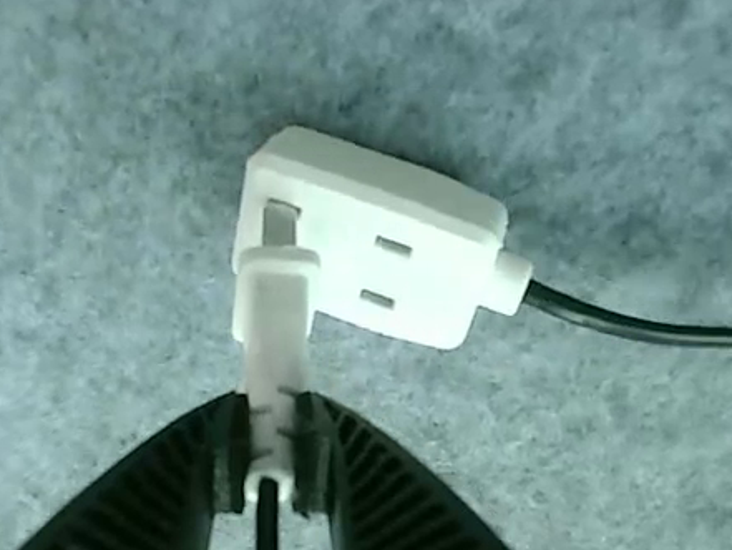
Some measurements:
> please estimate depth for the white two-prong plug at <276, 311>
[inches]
Along the camera's viewing axis, the white two-prong plug at <276, 311> is 4.9 in out.
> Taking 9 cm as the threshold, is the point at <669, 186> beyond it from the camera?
Yes.
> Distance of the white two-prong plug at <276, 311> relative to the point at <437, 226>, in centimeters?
The segment joining the point at <437, 226> and the white two-prong plug at <276, 311> has a length of 3.5 cm.
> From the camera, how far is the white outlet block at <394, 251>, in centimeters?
The distance between the lens and the white outlet block at <394, 251> is 14.4 cm.
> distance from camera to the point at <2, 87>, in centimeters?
Along the camera's viewing axis, the point at <2, 87> is 15.3 cm out.
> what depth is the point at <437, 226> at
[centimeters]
The point at <437, 226> appears at a camera distance of 13.9 cm.
